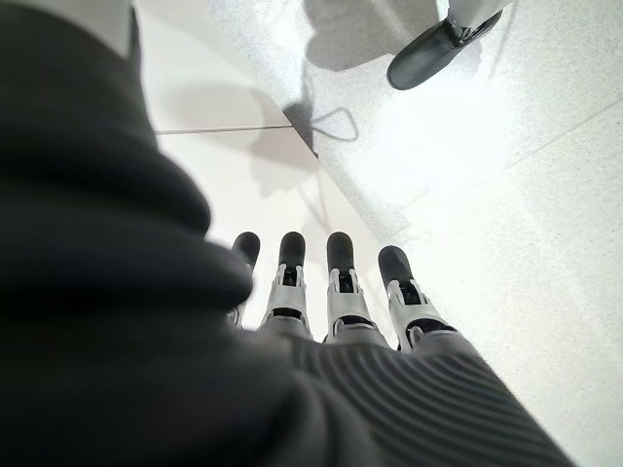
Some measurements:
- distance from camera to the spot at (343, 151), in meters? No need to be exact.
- Approx. 0.60m.
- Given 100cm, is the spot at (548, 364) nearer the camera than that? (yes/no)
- Yes.
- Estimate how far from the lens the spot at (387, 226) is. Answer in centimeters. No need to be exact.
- Approx. 63cm.
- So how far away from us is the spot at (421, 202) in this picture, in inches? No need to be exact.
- Approx. 23in.
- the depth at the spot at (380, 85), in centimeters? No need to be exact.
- Approx. 55cm.
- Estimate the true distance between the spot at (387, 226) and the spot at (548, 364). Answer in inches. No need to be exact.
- Approx. 19in.
